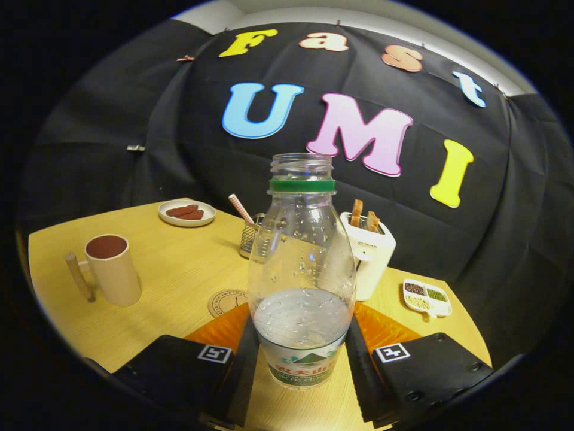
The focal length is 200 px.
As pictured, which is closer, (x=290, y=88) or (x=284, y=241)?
(x=284, y=241)

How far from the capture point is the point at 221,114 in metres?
0.712

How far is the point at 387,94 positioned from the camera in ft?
1.784

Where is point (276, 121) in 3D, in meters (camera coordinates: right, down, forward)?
(-0.047, -0.406, 0.658)

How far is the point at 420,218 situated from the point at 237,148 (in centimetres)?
76.1

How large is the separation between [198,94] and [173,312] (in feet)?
3.421

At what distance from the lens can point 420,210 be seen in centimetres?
59.4

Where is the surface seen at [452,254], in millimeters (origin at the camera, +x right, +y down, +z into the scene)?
(682, 181, 584)

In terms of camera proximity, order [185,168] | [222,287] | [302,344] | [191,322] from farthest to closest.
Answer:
1. [185,168]
2. [222,287]
3. [191,322]
4. [302,344]

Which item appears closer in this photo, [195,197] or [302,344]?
[302,344]

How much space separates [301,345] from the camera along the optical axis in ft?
0.277

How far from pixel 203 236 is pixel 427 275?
0.869 metres

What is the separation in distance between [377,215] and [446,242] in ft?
1.121

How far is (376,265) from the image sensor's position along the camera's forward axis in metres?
0.331

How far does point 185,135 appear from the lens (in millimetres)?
790

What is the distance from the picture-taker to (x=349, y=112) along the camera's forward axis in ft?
1.942

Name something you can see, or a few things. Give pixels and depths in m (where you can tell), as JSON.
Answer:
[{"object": "cup", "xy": [113, 271]}, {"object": "uncapped bottle", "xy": [301, 263], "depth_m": 0.088}]

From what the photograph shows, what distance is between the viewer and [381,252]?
32.4 centimetres
